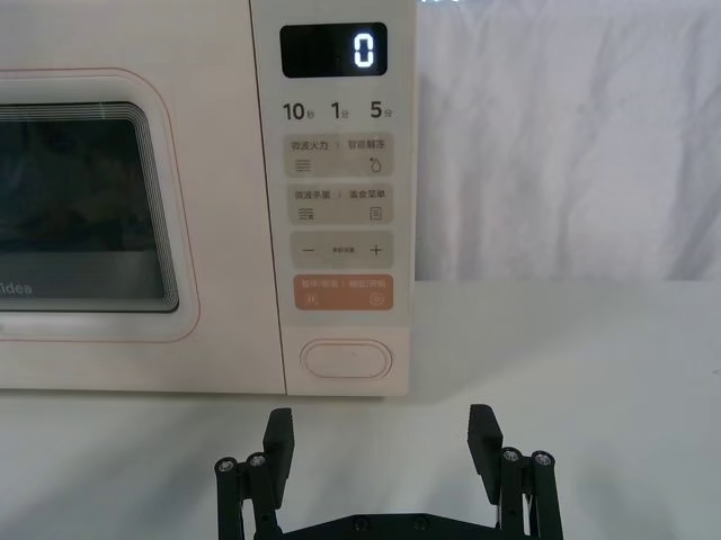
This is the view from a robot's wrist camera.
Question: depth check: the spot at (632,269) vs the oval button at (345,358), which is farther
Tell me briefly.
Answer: The spot at (632,269), I'd say.

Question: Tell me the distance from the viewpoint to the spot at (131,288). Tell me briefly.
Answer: The spot at (131,288) sits about 28.0 cm away.

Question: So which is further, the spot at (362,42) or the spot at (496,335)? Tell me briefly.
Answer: The spot at (496,335) is farther.

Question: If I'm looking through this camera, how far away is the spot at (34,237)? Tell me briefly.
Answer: Somewhere near 27.2 cm.

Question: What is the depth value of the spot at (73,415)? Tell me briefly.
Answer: Around 29.4 cm.

